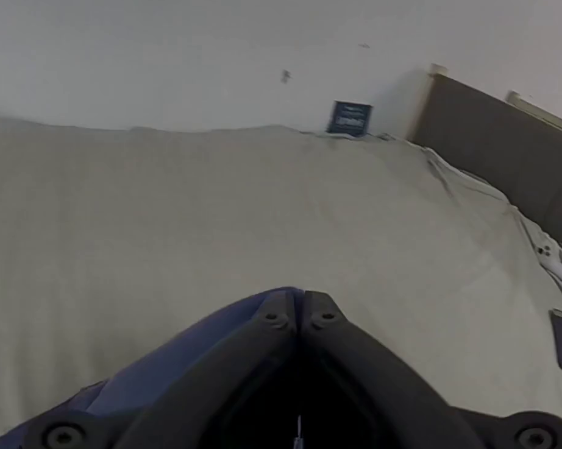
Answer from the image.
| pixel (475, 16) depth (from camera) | 108.8 cm. |
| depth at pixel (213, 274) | 44.8 cm. |
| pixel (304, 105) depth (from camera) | 108.8 cm. |
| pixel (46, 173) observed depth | 51.1 cm. |
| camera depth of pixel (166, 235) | 48.4 cm. |
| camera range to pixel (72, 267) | 38.4 cm. |
